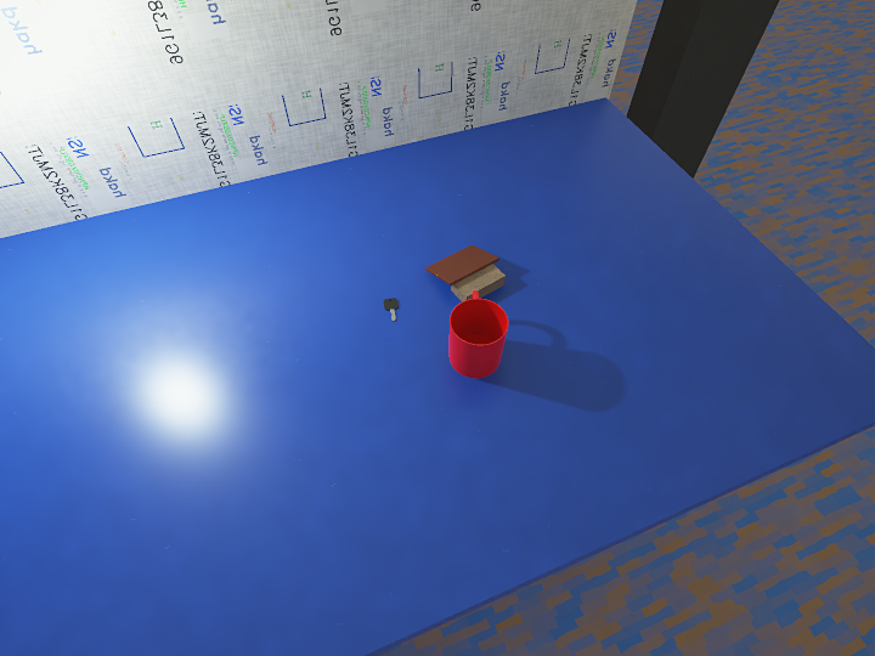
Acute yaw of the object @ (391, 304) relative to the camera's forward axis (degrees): 11°
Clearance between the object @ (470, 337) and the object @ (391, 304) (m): 0.110 metres
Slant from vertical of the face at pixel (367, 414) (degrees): 90°
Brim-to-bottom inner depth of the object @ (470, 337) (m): 0.090 metres
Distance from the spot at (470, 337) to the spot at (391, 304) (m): 0.153 metres
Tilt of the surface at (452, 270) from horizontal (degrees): 22°
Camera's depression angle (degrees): 54°
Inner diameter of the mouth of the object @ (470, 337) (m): 0.085 metres
